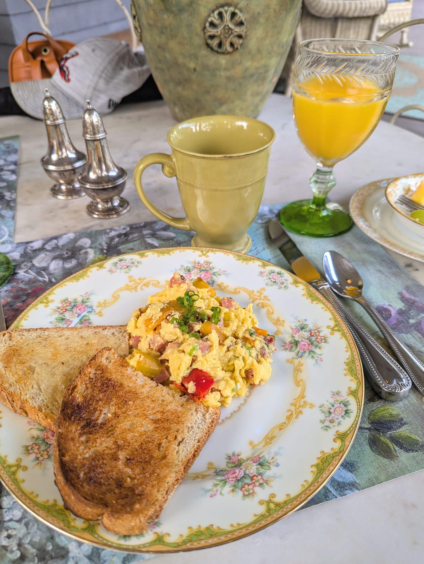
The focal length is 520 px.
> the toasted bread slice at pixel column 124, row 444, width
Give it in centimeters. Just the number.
9.3
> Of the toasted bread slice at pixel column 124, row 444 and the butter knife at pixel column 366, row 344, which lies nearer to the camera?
toasted bread slice
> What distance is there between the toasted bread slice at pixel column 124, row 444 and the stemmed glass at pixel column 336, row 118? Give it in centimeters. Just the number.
31.3
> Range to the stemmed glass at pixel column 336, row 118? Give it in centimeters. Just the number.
44.4
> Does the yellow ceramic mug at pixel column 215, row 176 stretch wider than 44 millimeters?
Yes.
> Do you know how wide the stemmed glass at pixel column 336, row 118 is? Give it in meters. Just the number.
0.072
